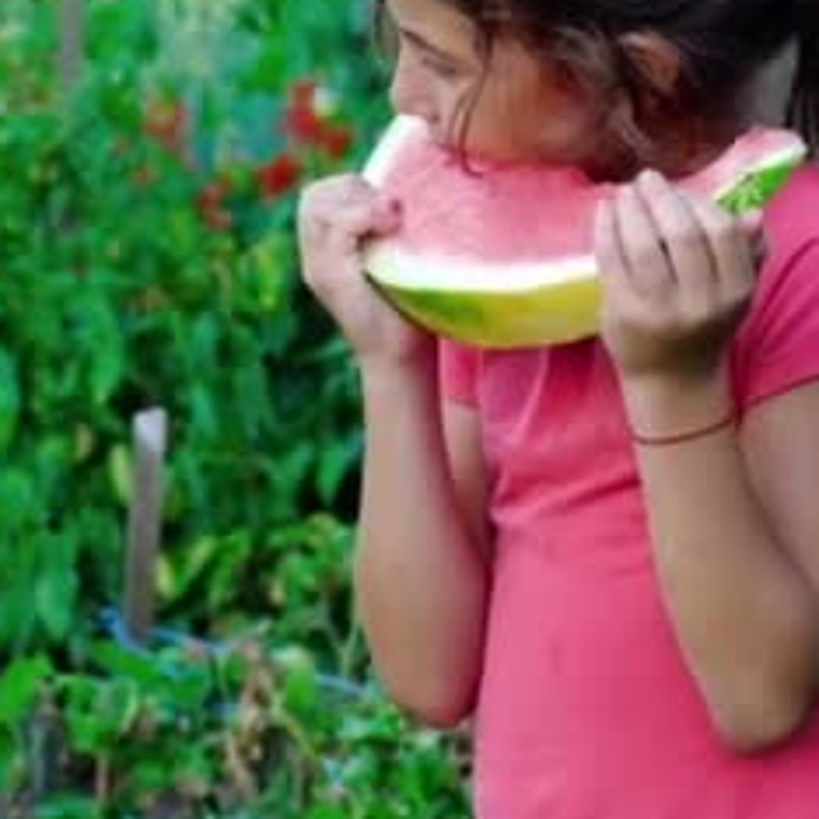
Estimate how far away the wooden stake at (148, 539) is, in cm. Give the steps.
Endpoints: (151, 407), (136, 641)
Real size ≈ 29.9 cm
Size in pixels = √((151 - 136)² + (641 - 407)²) = 234 px
Focal length ≈ 3310 px
Distance from the camera = focal length × real size / size in pixels = 3310 × 29.9 / 234 = 422.9 cm
